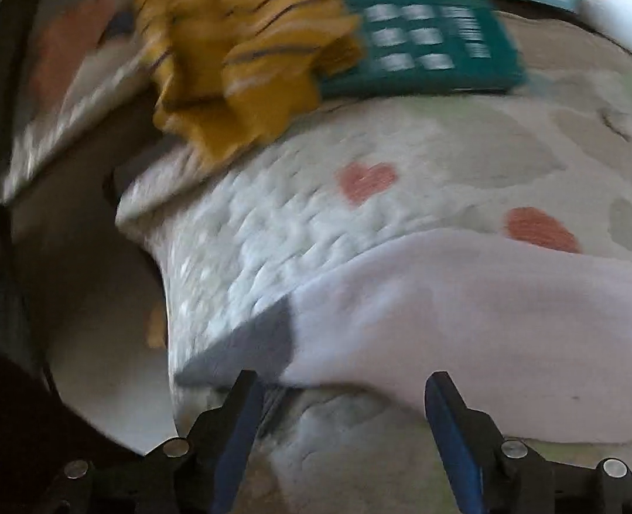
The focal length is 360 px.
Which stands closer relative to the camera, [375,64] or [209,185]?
[209,185]

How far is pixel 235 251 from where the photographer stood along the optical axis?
0.213 m

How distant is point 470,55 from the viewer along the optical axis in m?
0.297

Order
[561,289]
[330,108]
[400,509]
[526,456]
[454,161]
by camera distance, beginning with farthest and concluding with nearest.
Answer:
[330,108] → [454,161] → [561,289] → [400,509] → [526,456]

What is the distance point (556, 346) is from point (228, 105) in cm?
27.4

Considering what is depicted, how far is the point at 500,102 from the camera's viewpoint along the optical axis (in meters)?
0.297

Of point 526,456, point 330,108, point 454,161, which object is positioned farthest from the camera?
point 330,108

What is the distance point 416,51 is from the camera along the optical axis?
0.968 feet

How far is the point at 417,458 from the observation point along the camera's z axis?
127mm

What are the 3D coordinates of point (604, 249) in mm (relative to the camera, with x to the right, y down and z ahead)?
(200, -9, 191)

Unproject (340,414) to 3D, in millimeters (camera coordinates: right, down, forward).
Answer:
(10, 67, 144)

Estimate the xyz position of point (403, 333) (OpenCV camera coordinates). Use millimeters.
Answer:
(40, 36, 161)

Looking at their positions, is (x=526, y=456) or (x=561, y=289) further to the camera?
(x=561, y=289)

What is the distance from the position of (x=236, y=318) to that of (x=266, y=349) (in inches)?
1.15

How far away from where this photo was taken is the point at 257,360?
16.6 centimetres

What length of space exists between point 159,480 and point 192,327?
146 millimetres

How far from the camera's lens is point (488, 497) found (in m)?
0.056

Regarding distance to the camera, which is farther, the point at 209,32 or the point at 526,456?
the point at 209,32

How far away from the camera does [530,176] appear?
0.232 m

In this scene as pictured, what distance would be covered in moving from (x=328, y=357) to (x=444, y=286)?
0.227 feet

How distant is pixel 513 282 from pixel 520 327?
0.095 feet

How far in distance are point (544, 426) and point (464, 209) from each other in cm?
13.5

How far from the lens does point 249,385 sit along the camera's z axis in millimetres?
104
